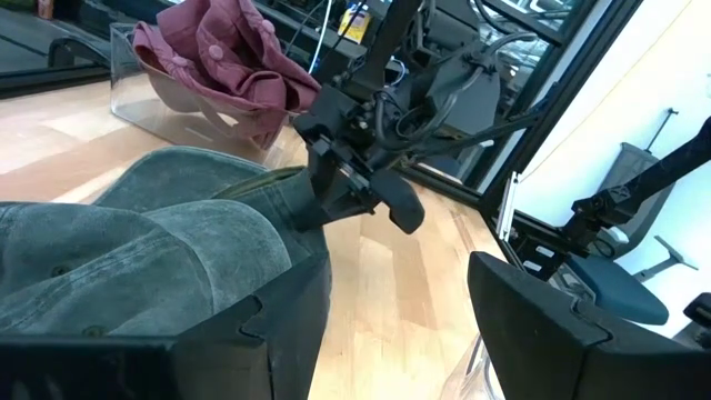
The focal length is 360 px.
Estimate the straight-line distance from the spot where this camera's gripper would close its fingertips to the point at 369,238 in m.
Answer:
0.39

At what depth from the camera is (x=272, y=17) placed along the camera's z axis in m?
1.24

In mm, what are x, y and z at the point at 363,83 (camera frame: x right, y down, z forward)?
(4, -112, 337)

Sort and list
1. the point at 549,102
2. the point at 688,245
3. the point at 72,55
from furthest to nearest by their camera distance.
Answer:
the point at 688,245 → the point at 549,102 → the point at 72,55

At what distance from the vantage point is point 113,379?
0.116 ft

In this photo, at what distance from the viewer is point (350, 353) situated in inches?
12.29

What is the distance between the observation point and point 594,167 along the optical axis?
217.2 centimetres

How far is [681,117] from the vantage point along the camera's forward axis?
6.712ft

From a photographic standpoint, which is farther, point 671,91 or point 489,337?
point 671,91

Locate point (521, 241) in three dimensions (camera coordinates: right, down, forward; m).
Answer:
(0.384, 0.090, 0.845)

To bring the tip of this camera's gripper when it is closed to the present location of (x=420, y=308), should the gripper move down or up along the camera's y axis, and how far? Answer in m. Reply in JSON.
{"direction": "down", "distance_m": 0.101}

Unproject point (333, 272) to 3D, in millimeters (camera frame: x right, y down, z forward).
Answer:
(-28, 77, 400)

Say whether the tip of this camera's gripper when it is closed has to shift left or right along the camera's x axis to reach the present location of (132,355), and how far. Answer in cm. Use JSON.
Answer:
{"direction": "left", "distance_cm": 3.2}

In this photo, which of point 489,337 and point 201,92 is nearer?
point 489,337

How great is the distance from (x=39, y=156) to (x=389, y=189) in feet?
1.15

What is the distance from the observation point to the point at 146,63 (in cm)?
43.0

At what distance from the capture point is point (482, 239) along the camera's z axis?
0.68 meters

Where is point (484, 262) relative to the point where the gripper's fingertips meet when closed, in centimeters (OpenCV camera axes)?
(2.3, -0.4, -1.6)

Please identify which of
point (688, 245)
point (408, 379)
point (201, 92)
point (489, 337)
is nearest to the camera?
point (489, 337)

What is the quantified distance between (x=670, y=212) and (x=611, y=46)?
194.0cm

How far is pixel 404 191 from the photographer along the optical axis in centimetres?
32.4

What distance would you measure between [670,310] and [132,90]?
2.60 metres

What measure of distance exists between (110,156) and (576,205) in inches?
36.83

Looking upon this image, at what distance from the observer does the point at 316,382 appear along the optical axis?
0.898 feet

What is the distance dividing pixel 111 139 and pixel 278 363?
484mm

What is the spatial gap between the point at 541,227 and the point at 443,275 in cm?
48.0

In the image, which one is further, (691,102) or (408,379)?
(691,102)
